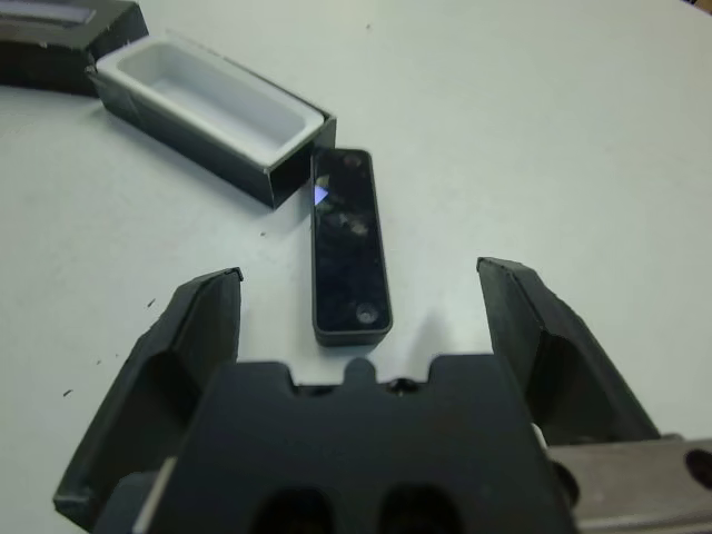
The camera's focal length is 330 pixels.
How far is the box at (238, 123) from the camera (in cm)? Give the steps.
True size ≈ 10.2 cm
Opposite edges: (117, 51), (310, 166)
Size in pixels = √((310 - 117)² + (166 - 51)²) = 225 px
Depth = focal length × true size / size in pixels = 330 × 10.2 / 225 = 15.0 cm
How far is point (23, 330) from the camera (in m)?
0.11
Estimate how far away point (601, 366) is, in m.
0.07
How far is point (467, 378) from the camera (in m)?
0.06
